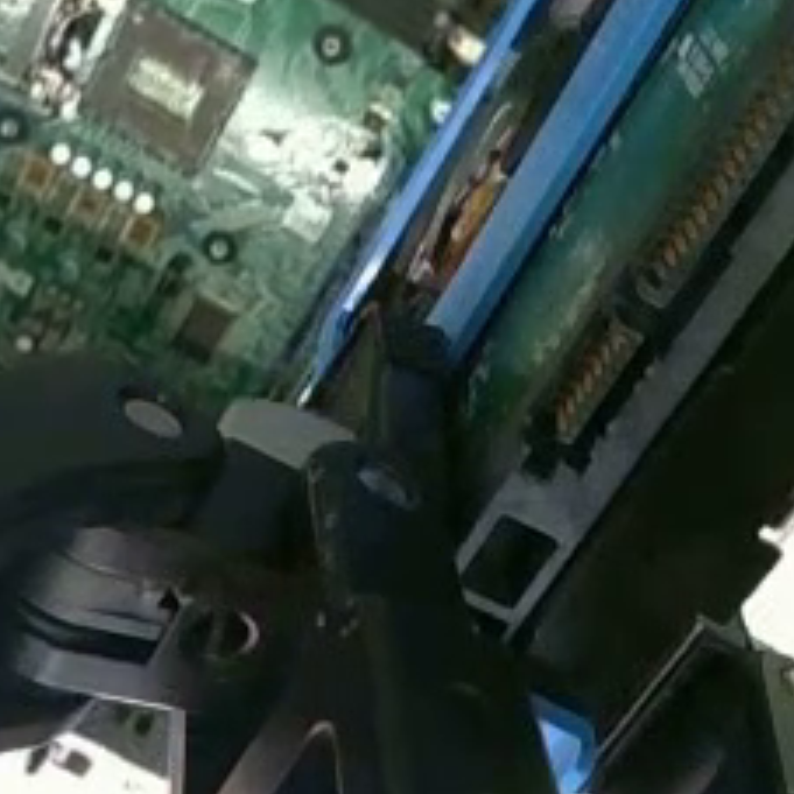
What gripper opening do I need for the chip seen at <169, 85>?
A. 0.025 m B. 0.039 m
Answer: B
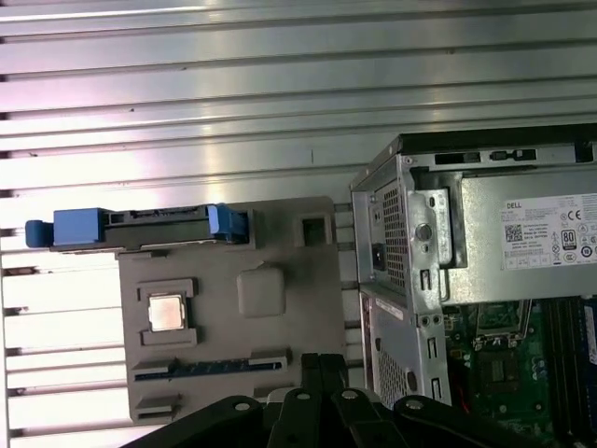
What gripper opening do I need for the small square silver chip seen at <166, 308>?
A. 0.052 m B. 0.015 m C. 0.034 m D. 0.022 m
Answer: C
